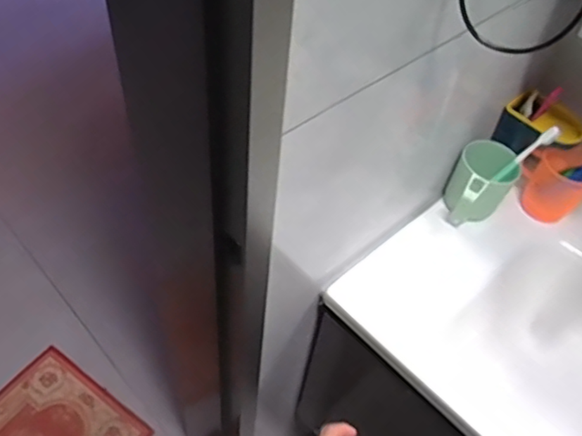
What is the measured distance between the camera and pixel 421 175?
888 mm

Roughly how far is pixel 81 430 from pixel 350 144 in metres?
1.086

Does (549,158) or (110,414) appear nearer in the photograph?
(549,158)

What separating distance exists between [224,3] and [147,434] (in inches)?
51.32

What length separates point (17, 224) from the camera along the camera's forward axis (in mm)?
1884

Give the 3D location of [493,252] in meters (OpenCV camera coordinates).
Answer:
(0.332, 0.057, 0.904)

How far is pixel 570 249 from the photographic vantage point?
2.978ft

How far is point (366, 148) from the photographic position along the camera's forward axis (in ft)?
2.705

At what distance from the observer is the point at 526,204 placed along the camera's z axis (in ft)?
3.050

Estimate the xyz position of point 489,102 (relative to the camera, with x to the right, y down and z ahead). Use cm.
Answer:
(31.8, -18.6, 88.4)

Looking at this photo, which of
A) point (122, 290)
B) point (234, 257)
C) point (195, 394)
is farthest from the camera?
point (122, 290)

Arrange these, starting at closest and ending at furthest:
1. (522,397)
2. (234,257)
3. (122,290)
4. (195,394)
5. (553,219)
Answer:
(234,257) < (522,397) < (553,219) < (195,394) < (122,290)

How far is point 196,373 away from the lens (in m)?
1.430

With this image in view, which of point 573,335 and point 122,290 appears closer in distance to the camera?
point 573,335

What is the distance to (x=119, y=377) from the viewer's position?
1.507 meters

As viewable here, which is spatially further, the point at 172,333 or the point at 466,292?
the point at 172,333

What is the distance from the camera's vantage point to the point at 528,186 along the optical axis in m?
0.924

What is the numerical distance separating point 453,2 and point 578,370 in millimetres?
657

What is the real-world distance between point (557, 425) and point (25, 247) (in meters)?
1.615

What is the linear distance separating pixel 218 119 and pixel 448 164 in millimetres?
572

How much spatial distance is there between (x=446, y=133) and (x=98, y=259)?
1.156m

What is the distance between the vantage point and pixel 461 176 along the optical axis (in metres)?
0.899

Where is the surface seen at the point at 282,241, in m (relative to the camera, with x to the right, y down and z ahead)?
(-0.012, 0.034, 0.788)
